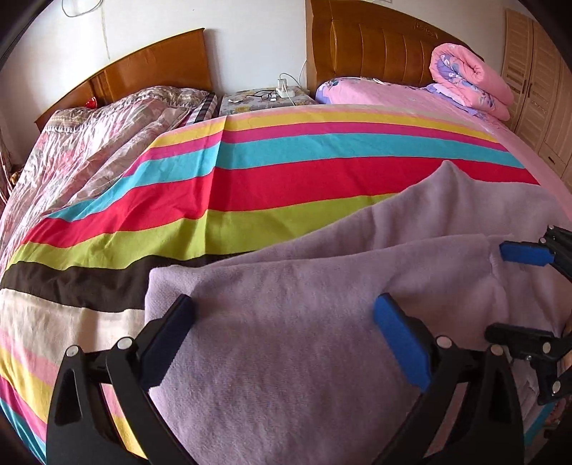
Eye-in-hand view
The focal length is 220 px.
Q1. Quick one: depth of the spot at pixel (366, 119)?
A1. 0.312 m

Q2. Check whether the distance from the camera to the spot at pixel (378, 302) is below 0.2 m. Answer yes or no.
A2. yes

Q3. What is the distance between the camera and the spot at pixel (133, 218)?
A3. 0.186 m

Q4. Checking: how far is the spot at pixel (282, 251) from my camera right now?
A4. 0.132 m

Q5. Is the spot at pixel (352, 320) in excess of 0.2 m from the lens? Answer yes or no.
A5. no

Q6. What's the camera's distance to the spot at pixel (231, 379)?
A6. 0.081 m

